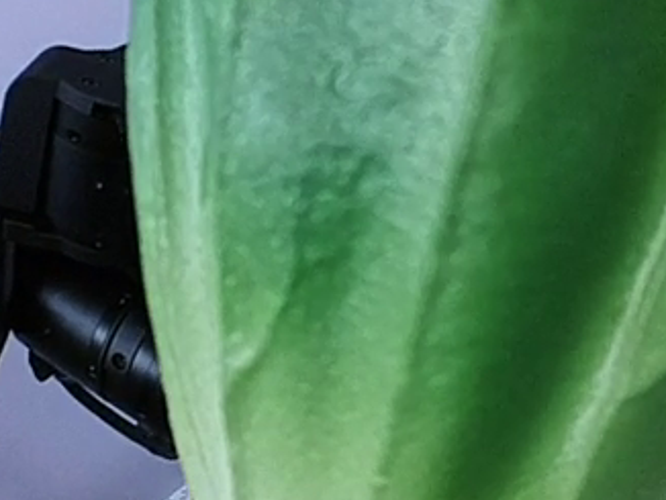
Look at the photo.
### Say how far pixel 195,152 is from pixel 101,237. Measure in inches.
Roughly 6.8 in

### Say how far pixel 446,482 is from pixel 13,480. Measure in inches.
Roughly 27.3 in

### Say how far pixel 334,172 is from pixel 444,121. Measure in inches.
Roughly 0.4 in

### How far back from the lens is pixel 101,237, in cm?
Roughly 21.8 cm

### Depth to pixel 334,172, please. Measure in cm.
Roughly 5.2 cm

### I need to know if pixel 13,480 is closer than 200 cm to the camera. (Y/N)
Y

